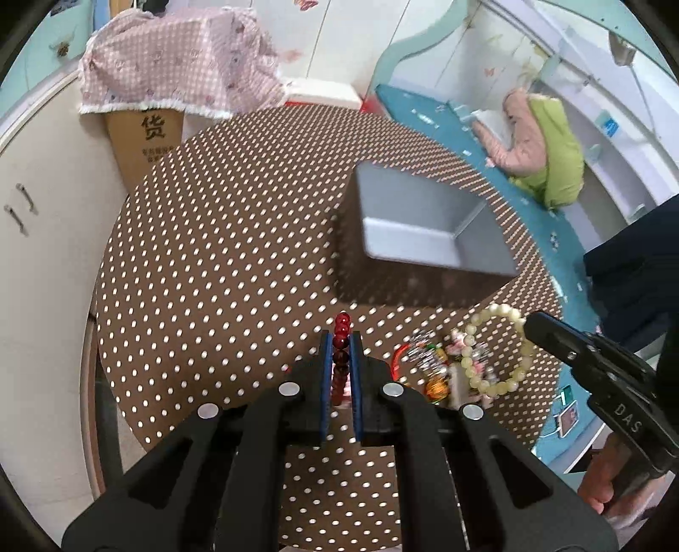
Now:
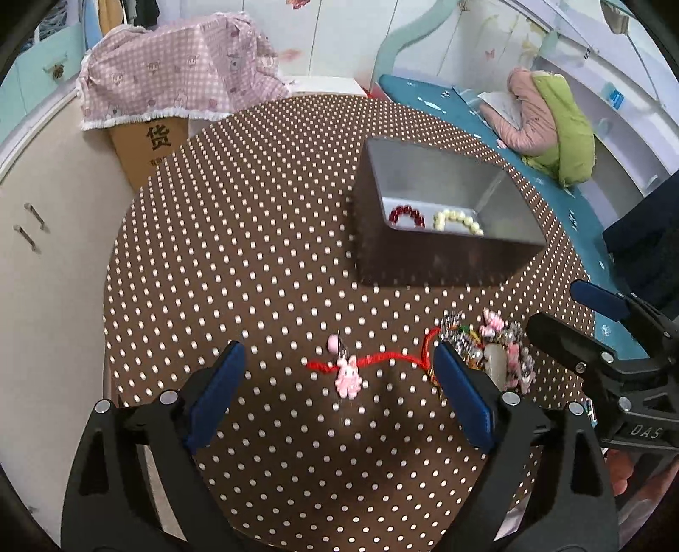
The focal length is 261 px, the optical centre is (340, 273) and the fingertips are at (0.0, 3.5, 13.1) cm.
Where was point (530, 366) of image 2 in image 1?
[493, 384]
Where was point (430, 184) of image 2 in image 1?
[412, 209]
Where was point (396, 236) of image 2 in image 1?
[374, 262]
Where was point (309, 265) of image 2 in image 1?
[294, 279]
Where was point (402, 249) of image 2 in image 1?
[383, 274]
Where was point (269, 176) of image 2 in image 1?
[261, 188]
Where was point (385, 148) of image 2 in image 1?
[373, 175]
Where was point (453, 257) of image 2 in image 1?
[428, 283]
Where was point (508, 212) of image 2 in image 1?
[483, 243]
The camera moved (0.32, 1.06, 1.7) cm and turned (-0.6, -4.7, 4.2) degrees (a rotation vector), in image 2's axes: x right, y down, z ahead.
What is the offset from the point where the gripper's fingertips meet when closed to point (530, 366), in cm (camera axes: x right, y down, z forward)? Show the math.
In image 1: (493, 384)
Lens distortion: too large to triangulate
Depth by eye ≈ 16.7 cm
Right of the camera ≈ 16.2 cm
Down from the camera ≈ 7.9 cm
Offset = (right, down, depth) − fingertips = (16.2, 7.9, 16.7) − (0.0, 3.5, 13.1) = (16.2, 4.4, 3.6) cm
Would closing now pinch that exact spot? no
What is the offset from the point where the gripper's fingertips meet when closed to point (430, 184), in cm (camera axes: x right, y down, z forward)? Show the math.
In image 1: (412, 209)
Lens distortion: too large to triangulate
Depth by eye ≈ 22.4 cm
Right of the camera ≈ 8.4 cm
Down from the camera ≈ -8.4 cm
Offset = (right, down, depth) − fingertips = (8.4, -8.4, 22.4) − (0.0, 3.5, 13.1) = (8.4, -11.9, 9.3) cm
Would closing now pinch that exact spot? no
